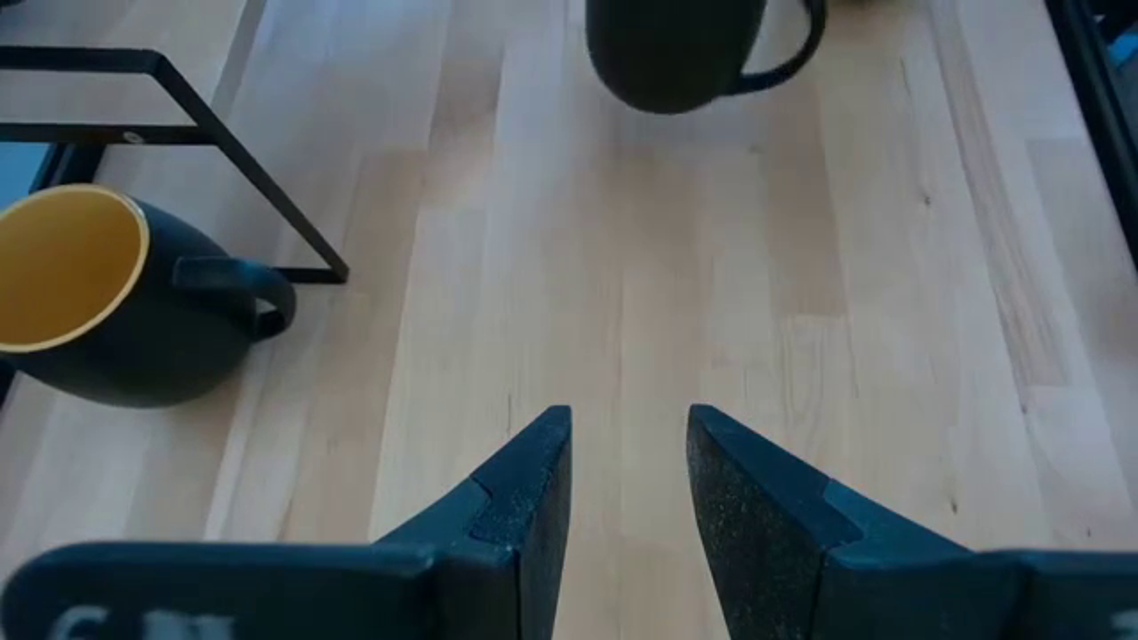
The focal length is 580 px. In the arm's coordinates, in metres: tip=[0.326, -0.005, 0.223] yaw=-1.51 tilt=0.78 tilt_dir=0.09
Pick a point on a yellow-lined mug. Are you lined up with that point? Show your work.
Yellow-lined mug: at (132, 322)
Spot straight below the gripper: (604, 534)
Gap right in the image ≈ -0.217 m
Gap up in the image ≈ 0.082 m
Image right, in the arm's axes = (cos(yaw), sin(yaw)) = (cos(-1.51), sin(-1.51)) = (0.061, -0.998)
Image up, in the arm's axes = (-sin(yaw), cos(yaw)) = (0.998, 0.061)
Move = gap right × image right + gap up × image up = -0.217 × (0.061, -0.998) + 0.082 × (0.998, 0.061) = (0.069, 0.222) m
New position = tip + move = (0.326, -0.005) + (0.069, 0.222) = (0.395, 0.217) m
Length of the move = √(0.069² + 0.222²) = 0.232 m
Lined up (within 0.02 m)? 0.232 ≥ 0.02, so no
